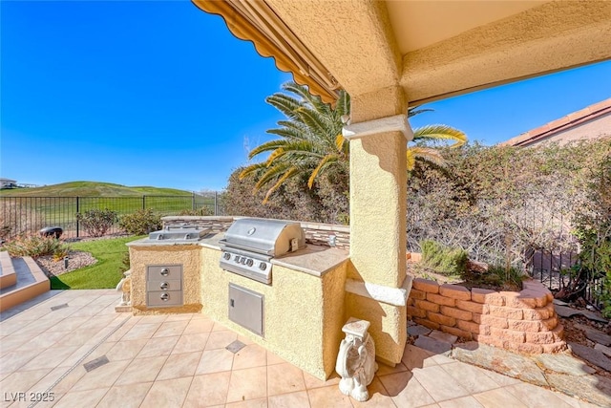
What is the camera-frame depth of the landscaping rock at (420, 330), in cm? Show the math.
Edge pixels: (407, 330), (430, 330)
Real span across the line of sight ≈ 37.9 cm
Span in the image = 430 - 407 = 23 px
Focal length ≈ 210 px
Distance = focal length × real span / span in the image = 210 × 37.9 / 23 = 346.0 cm
